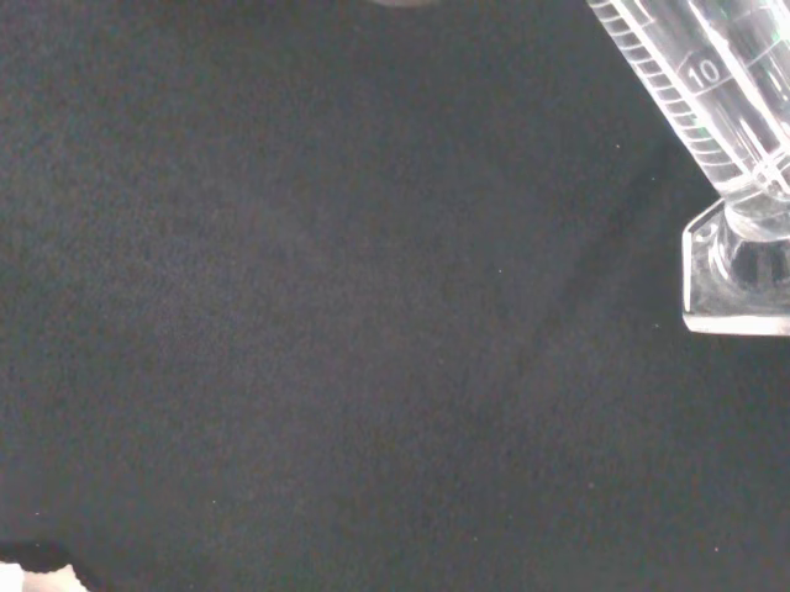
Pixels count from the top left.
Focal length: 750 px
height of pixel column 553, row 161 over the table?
0 mm
